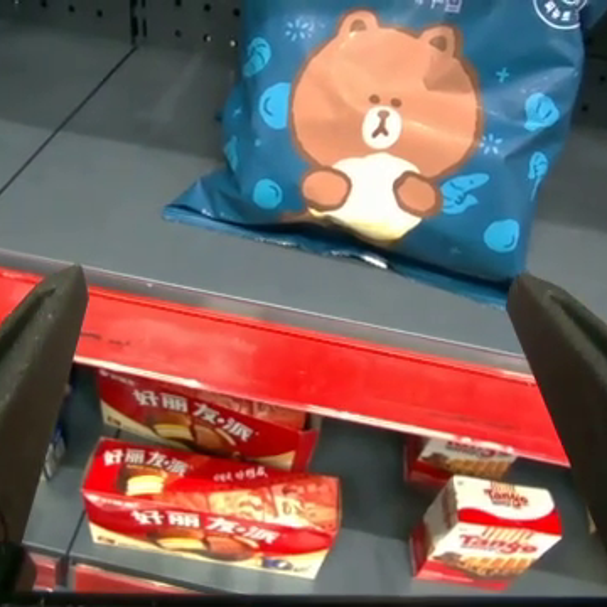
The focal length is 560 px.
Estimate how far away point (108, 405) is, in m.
0.647
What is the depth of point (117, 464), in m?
0.531
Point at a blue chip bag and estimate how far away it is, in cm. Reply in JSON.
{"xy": [397, 110], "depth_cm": 25.9}
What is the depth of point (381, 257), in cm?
30.4
